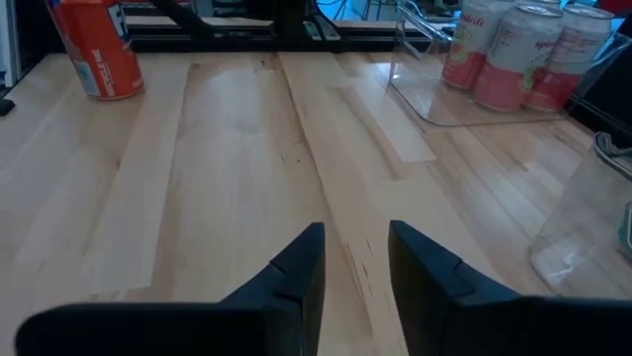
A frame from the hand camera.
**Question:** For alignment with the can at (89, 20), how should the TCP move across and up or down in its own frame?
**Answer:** Move the gripper 24.5 cm to the left and 9.4 cm up.

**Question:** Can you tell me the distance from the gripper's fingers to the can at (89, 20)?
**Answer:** Estimated at 37.2 cm.

